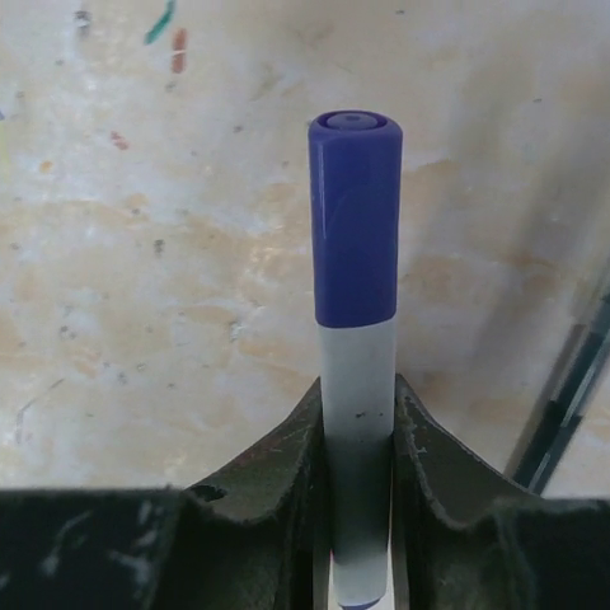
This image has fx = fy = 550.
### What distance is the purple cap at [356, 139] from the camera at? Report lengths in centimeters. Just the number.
7.3

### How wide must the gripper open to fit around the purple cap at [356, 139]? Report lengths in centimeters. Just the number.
1.2

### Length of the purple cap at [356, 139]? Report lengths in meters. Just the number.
0.032

